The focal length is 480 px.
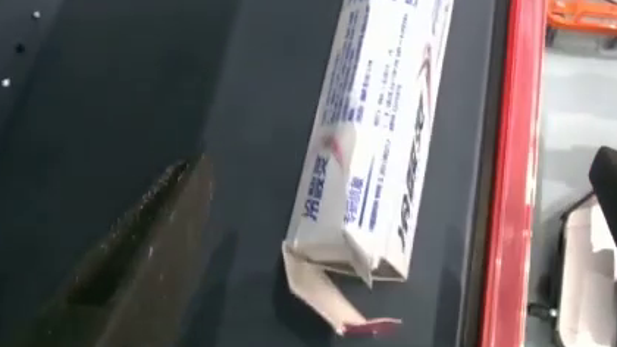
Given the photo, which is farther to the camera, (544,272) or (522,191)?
(544,272)

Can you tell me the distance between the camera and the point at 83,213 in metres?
0.280

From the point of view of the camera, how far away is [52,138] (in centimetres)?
30.3

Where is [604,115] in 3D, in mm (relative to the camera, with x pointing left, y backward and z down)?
(-747, -1130, -148)

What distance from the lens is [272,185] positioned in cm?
25.2

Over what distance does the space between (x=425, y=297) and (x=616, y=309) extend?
0.795m

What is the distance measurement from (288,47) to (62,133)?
5.68 inches

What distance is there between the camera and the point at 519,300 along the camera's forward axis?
205 mm

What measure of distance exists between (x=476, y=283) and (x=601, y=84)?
120.4cm

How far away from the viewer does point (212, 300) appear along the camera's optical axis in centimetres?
24.0

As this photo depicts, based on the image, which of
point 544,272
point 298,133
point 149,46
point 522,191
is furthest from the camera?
point 544,272

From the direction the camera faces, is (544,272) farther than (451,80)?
Yes

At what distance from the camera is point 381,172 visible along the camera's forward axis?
0.172 meters

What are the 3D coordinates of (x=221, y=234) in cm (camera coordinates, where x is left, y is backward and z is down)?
(4.4, -25.1, 3.1)

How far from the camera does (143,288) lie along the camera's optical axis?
0.293ft

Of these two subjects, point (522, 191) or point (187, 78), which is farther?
point (187, 78)

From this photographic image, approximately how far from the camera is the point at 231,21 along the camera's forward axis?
0.298 metres

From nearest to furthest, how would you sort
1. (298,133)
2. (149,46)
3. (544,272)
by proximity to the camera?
(298,133) < (149,46) < (544,272)

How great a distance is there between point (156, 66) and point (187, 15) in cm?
3.8

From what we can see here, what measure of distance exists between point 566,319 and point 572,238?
0.500 feet

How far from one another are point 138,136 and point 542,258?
99.3 centimetres

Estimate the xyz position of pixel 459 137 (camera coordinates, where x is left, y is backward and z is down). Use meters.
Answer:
(-0.075, -0.230, -0.018)

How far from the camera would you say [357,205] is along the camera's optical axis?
0.545 ft
